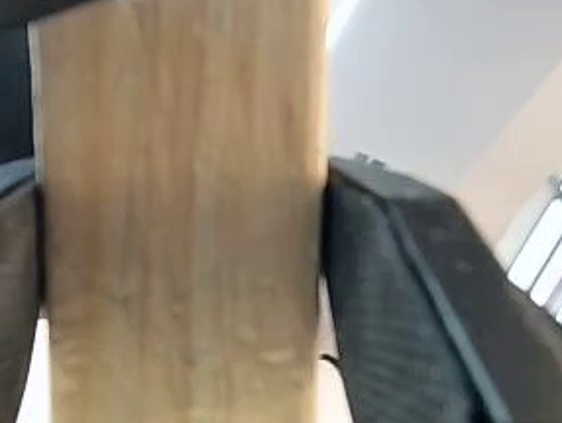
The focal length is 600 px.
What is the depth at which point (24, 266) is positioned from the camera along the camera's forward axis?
3.11 inches

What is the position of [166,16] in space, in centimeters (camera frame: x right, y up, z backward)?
(-1.6, 2.7, -8.0)

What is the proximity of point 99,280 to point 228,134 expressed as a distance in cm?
2.9

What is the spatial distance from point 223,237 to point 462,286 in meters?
0.034

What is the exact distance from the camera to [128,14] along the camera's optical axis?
0.079 meters

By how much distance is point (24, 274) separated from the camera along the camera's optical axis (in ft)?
0.260

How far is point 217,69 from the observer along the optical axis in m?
0.083

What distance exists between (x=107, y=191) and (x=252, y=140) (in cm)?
2.2

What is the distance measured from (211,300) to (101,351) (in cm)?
1.8

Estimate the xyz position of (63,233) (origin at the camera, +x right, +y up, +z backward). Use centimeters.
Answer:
(-3.1, -0.3, -8.3)

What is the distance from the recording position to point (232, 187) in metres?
0.086

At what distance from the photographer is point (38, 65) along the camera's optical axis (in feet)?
0.256

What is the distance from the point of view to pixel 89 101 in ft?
0.262

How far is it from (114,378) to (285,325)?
2.7 cm

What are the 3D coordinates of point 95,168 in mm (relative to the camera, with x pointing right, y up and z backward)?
(-26, 6, -82)

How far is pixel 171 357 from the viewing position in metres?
0.090

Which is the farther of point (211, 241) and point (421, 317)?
point (211, 241)

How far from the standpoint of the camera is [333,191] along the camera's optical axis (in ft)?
0.297
